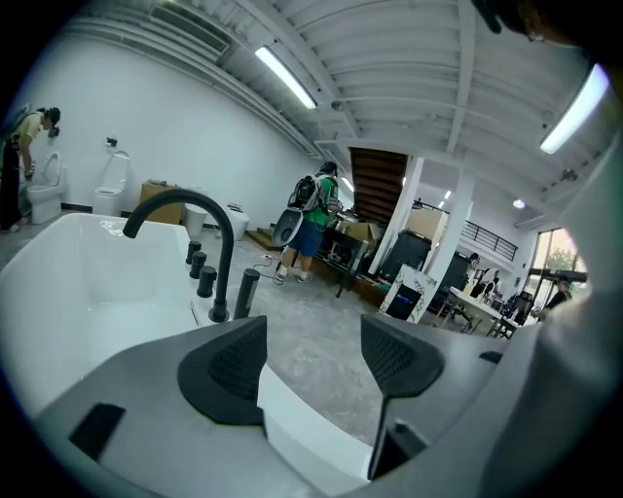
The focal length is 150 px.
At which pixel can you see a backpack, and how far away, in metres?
(305, 191), 1.56 meters

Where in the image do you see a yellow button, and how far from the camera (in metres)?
No yellow button in view

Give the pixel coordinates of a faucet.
(227, 248)

